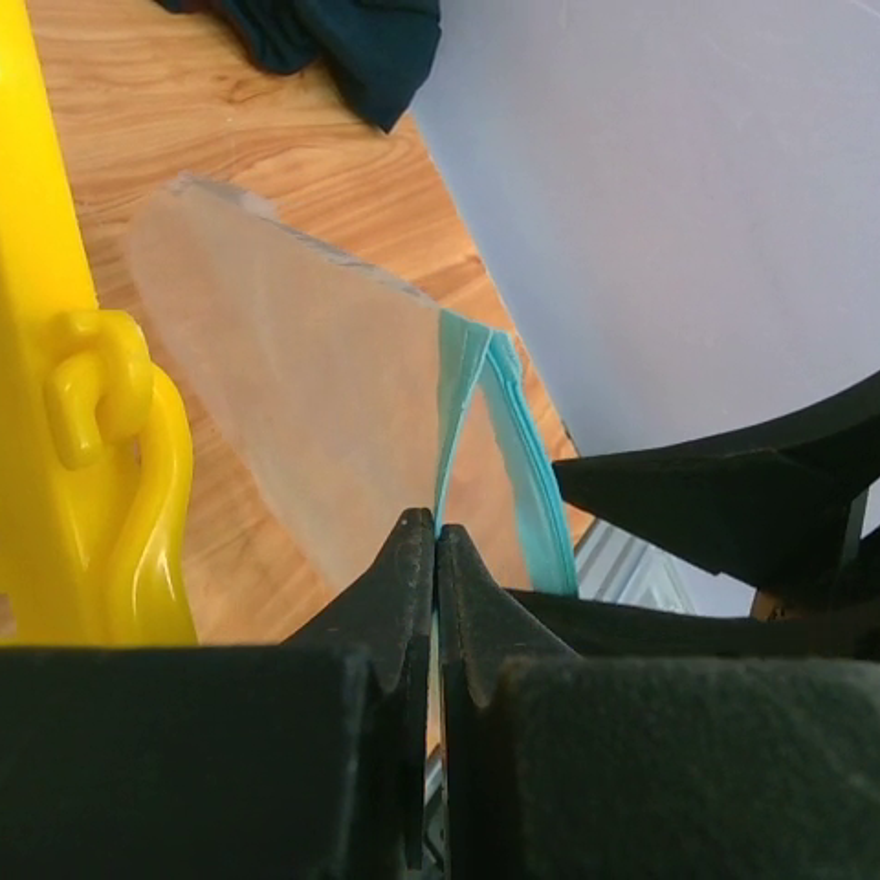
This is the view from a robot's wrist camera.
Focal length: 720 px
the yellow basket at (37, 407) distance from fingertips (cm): 7.7
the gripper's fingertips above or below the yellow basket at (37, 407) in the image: below
